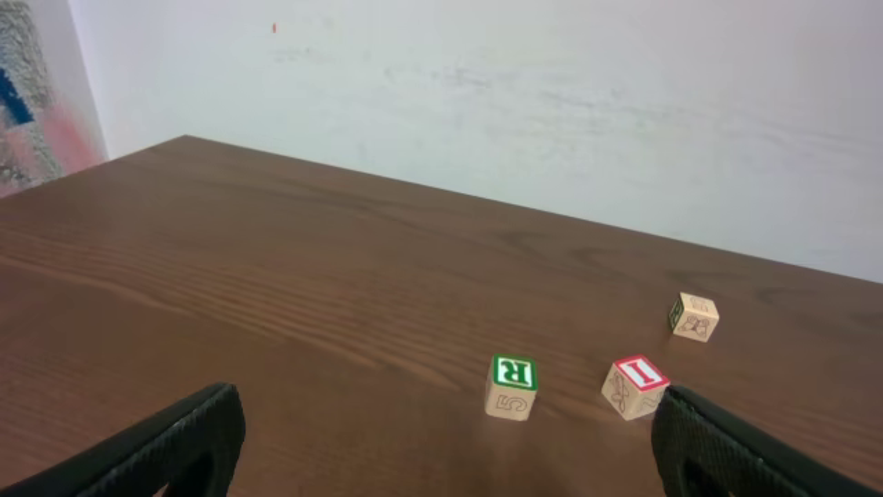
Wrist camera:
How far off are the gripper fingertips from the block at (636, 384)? Something like 25.9 cm.
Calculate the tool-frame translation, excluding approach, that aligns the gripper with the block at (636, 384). You'd move 13.3 cm right and 14.8 cm down.
